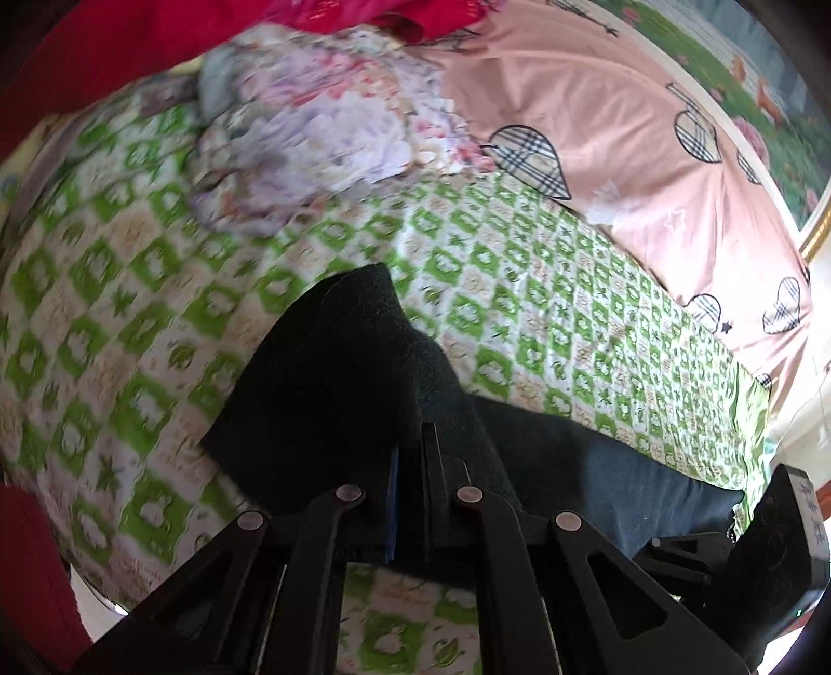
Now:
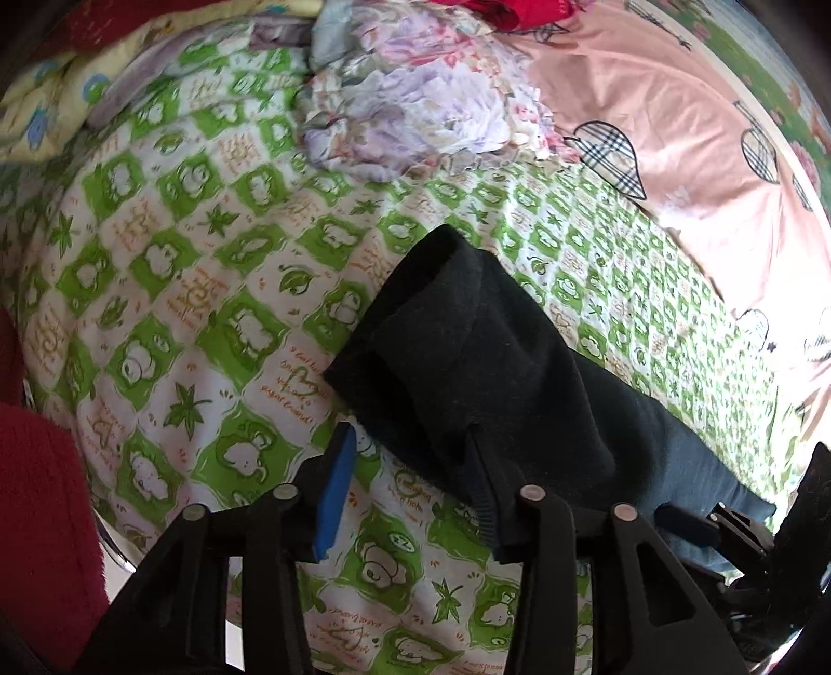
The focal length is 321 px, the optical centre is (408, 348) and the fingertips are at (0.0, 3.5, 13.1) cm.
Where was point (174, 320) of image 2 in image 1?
[93, 400]
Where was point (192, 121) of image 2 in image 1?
[90, 208]
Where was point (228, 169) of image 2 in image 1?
[124, 251]
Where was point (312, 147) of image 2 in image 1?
[200, 211]
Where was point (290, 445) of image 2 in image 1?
[185, 501]
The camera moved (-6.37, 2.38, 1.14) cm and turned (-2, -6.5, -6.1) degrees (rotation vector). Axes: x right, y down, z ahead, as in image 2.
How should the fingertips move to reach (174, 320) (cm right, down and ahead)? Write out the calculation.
Match in image 1: (93, 400)
Lens distortion: too large to triangulate
Depth by eye: about 14.1 cm
Right of the camera: about -12.8 cm
Down from the camera: about -1.6 cm
From the fingertips = (right, down, depth) - fingertips = (-12.8, -1.6, 14.1) - (0.0, 3.5, 13.1) = (-12.8, -5.1, 1.0) cm
Would closing now pinch that exact spot? no
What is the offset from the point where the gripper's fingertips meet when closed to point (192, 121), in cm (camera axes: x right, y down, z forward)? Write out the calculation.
Match in image 1: (90, 208)
Lens distortion: too large to triangulate
Depth by eye: about 14.7 cm
Right of the camera: about -15.6 cm
Down from the camera: about -16.4 cm
From the fingertips = (right, down, depth) - fingertips = (-15.6, -16.4, 14.7) - (0.0, 3.5, 13.1) = (-15.6, -19.9, 1.6) cm
Would closing now pinch that exact spot? no
